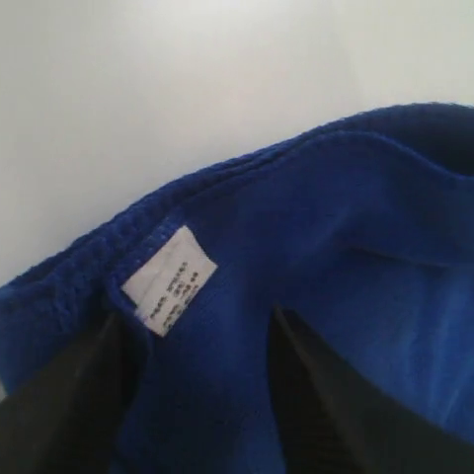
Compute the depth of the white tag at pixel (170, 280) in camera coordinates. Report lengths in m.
It's 0.131 m away.
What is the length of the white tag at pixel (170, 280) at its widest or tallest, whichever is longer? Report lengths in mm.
I make the white tag at pixel (170, 280) about 27 mm.
